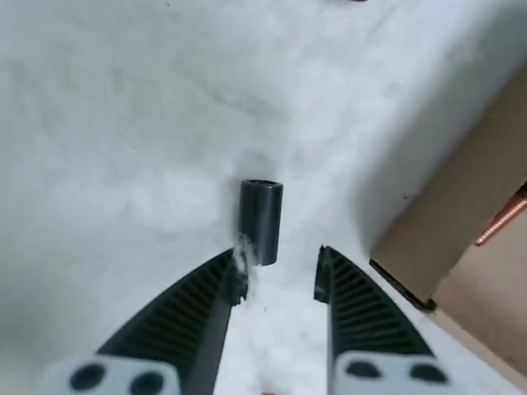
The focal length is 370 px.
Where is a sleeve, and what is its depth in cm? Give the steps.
Position in the image: (260, 220)
Opposite edges: (238, 221), (279, 224)
Size in the image = √((279 - 238)² + (224 - 221)²) = 41 px
Actual size ≈ 1.7 cm
Distance = focal length × actual size / size in the image = 370 × 1.7 / 41 = 15.3 cm
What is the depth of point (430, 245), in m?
0.14
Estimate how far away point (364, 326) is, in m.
0.09
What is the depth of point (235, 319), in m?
0.18
